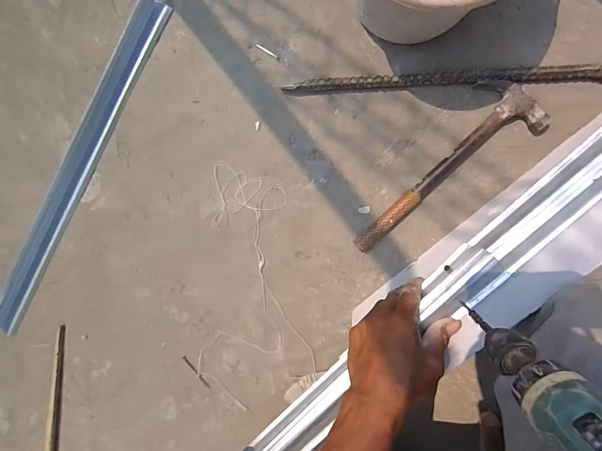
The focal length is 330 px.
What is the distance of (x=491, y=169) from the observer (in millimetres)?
518

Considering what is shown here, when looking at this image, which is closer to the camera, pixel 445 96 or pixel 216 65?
pixel 445 96

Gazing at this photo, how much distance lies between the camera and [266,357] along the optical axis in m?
0.595

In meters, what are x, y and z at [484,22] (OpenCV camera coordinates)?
(0.287, -0.316, 0.503)

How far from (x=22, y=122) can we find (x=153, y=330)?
0.447 meters

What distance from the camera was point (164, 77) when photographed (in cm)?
57.7

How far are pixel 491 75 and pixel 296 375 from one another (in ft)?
1.933

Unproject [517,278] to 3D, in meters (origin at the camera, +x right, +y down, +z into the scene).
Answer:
(0.227, 0.056, 0.339)

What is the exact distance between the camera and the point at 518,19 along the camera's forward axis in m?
0.497

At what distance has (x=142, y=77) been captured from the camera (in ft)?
1.904

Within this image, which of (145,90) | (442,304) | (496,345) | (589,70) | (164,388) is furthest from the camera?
(164,388)

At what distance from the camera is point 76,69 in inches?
23.76

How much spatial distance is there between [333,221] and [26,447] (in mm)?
794

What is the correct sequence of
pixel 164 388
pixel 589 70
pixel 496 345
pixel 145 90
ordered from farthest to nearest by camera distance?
pixel 164 388, pixel 145 90, pixel 589 70, pixel 496 345

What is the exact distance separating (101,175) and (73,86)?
0.167m

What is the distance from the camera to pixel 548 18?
0.489m

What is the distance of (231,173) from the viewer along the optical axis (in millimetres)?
576

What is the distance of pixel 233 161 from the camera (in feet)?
1.882

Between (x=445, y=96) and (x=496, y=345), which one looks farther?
(x=445, y=96)

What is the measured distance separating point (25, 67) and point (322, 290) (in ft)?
2.228

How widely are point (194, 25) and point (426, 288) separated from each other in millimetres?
562

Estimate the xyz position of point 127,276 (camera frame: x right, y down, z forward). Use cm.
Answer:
(-32.6, 9.6, 62.6)

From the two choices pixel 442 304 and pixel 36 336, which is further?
pixel 36 336
